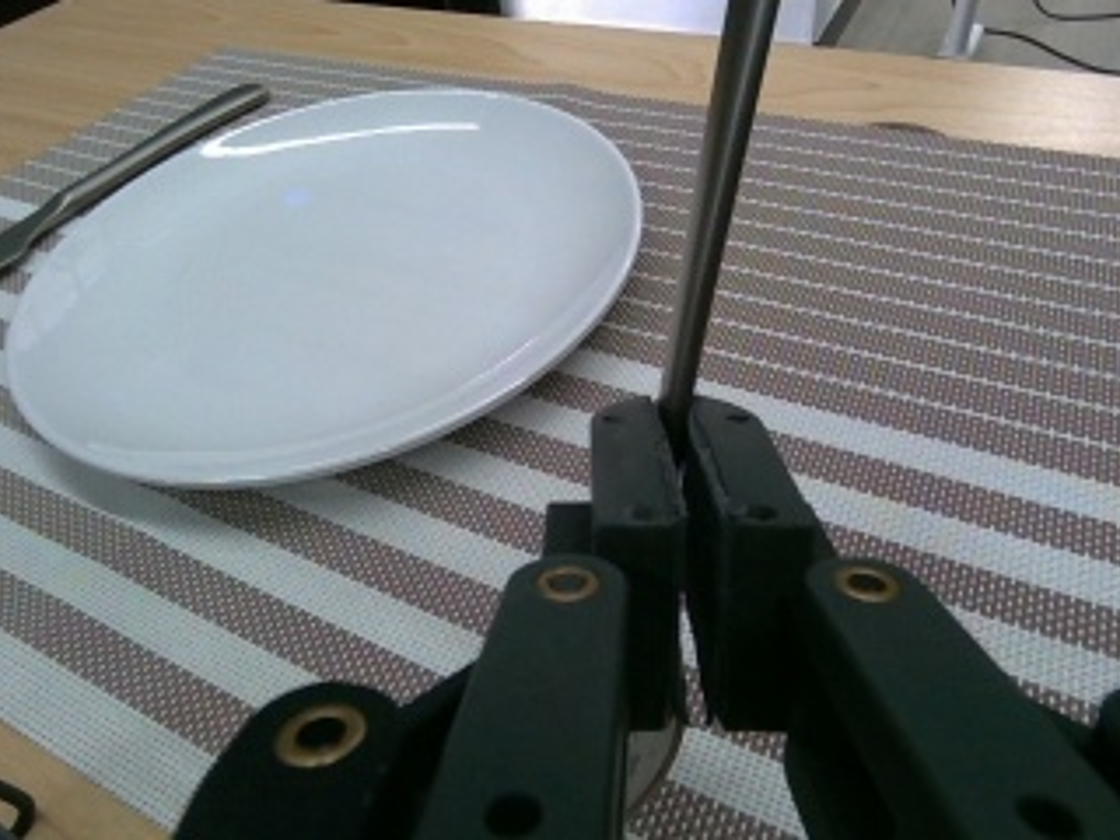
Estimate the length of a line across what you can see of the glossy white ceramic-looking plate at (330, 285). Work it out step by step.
True span ~ 19.3 cm
Edges: (11, 378), (637, 199)
Span in pixels = sqrt((637 - 11)**2 + (378 - 199)**2) = 651 px
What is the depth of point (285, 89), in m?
0.374
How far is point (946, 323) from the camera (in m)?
0.218
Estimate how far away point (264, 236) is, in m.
0.277
